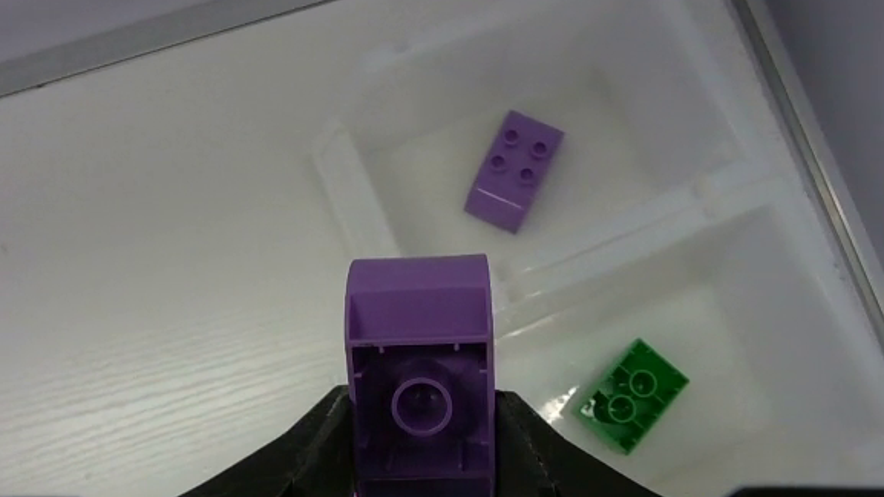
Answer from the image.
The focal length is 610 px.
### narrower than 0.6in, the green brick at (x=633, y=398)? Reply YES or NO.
NO

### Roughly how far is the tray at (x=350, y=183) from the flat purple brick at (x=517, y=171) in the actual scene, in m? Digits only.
0.087

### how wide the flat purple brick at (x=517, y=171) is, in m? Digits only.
0.032

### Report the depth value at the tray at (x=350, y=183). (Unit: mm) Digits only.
293

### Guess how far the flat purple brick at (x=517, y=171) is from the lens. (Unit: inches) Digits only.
12.3

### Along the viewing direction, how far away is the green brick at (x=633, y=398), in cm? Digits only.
29.0

